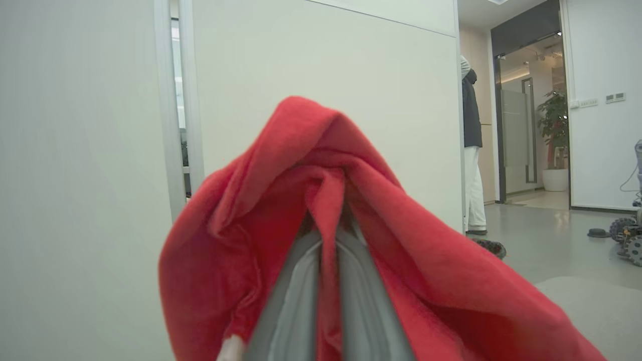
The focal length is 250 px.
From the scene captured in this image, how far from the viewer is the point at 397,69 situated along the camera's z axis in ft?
2.845

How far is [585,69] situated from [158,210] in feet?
13.071

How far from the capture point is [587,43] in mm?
2438

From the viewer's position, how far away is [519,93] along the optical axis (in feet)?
11.960

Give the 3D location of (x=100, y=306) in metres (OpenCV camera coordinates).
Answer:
(-0.497, 0.284, 0.533)

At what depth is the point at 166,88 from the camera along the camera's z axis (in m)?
0.585

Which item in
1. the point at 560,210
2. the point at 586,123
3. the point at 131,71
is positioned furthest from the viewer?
the point at 560,210

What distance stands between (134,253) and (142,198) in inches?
5.08

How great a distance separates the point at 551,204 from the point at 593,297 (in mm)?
3565

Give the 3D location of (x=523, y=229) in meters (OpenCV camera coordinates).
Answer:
(1.978, 0.472, 2.340)

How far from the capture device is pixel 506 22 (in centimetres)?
344.5

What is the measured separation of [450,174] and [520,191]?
3.730 metres

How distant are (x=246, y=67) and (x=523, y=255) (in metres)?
2.208

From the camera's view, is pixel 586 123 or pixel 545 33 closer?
pixel 586 123

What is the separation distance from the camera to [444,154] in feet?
3.167

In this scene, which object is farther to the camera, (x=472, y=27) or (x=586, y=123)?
(x=472, y=27)

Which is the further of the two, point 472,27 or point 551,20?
point 472,27

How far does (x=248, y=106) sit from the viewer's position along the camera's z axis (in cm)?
66.1

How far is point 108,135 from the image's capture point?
1.765ft

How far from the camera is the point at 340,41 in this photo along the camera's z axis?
774mm

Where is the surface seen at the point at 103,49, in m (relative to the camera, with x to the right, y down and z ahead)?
(-0.486, -0.294, 0.527)

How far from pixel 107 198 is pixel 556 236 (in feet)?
9.878

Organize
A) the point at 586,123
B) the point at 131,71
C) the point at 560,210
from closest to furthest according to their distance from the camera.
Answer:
1. the point at 131,71
2. the point at 586,123
3. the point at 560,210
